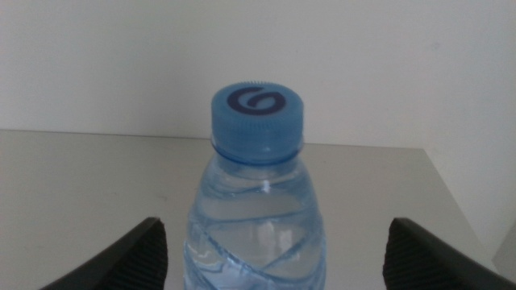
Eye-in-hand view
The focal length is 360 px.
### Give the straight-line distance between the cap at (x=256, y=108) and the tool tip. Round it.
approximately 0.26 metres

### Determine the axial distance between the fingertips and the bottle at (x=276, y=256). Round it.
approximately 0.12 metres

### Homework: in the wrist camera image, how far above or below the gripper axis is the bottle at (x=276, y=256)? Round it.
0.10 metres down

